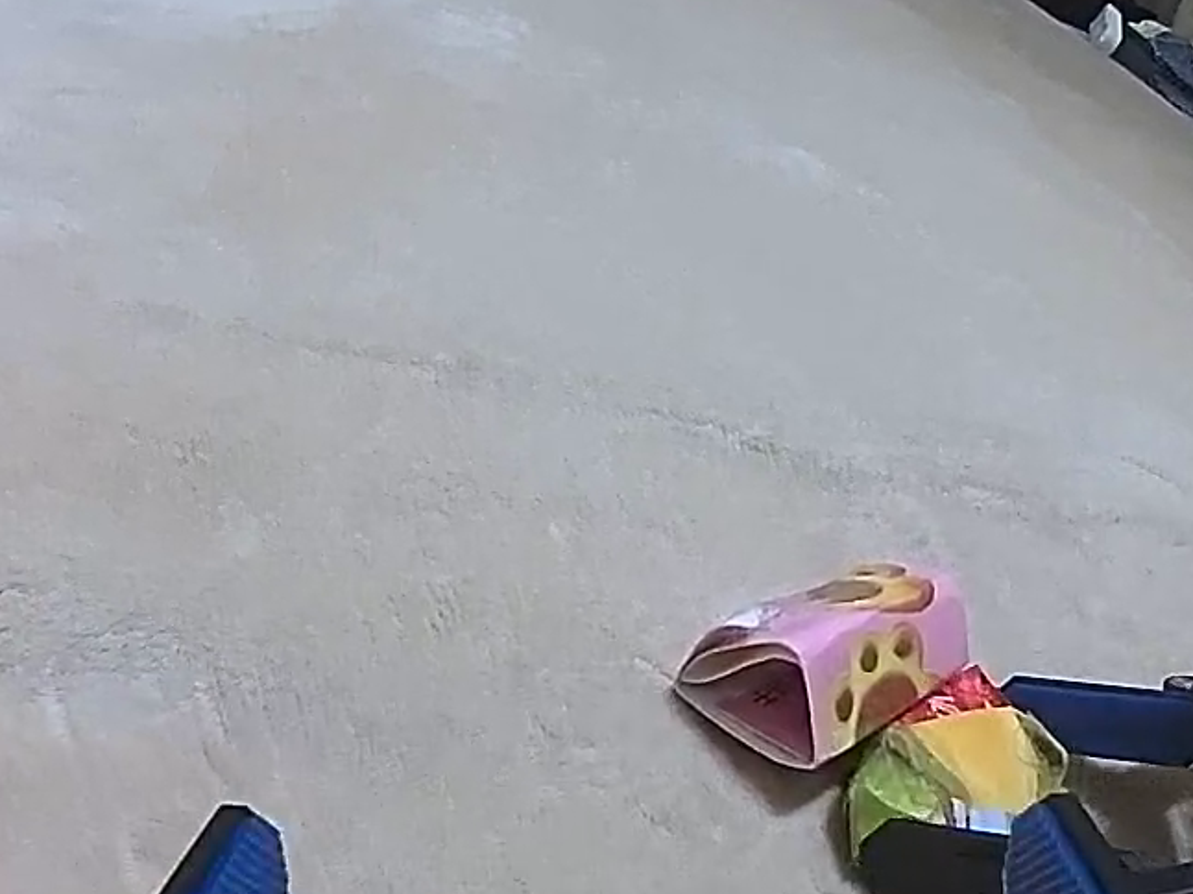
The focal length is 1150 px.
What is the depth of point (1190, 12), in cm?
177.1
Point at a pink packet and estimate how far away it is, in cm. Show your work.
Location: (806, 676)
Opposite edges: (797, 593), (859, 739)
Size in pixels = √((859 - 797)² + (739 - 593)²) = 159 px
Actual size ≈ 3.3 cm
Distance = focal length × actual size / size in pixels = 1150 × 3.3 / 159 = 23.9 cm
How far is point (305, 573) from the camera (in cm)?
22.6
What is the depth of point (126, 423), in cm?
23.2
